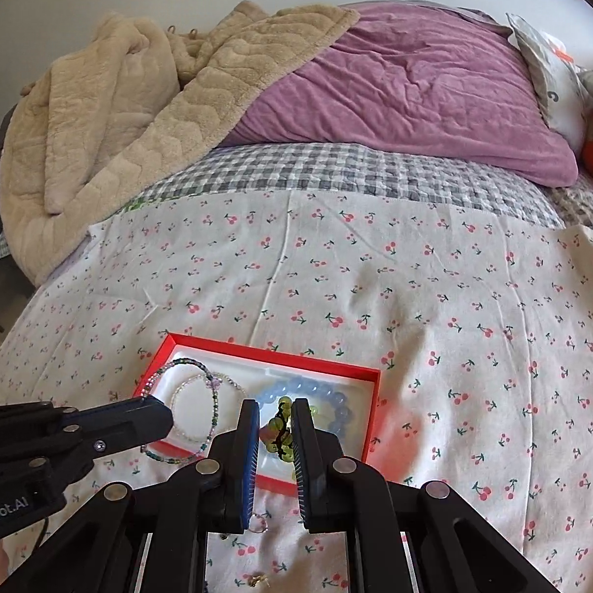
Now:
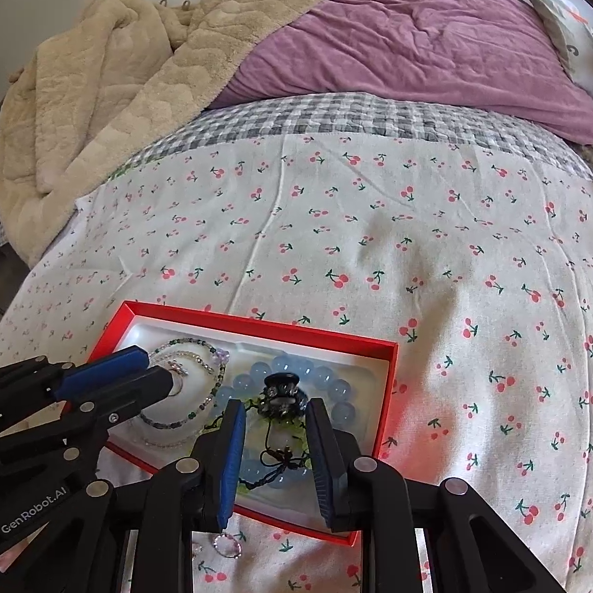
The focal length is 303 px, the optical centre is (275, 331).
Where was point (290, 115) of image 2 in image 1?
[294, 167]
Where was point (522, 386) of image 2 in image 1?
[474, 400]
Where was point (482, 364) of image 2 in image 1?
[443, 384]
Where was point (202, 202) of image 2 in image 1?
[218, 245]
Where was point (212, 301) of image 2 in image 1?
[234, 334]
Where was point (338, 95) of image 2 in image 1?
[335, 147]
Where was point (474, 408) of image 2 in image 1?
[436, 416]
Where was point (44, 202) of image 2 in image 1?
[54, 223]
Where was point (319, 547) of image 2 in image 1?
hidden
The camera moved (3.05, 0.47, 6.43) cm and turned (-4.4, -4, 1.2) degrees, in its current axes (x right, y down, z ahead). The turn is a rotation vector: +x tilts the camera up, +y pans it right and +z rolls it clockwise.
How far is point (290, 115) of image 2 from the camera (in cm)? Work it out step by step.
In image 1: (294, 167)
Lens distortion: too large to triangulate
Depth ~ 32.2 cm
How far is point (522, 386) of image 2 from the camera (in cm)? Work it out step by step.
In image 1: (474, 400)
Lens distortion: too large to triangulate
Depth ~ 14.1 cm
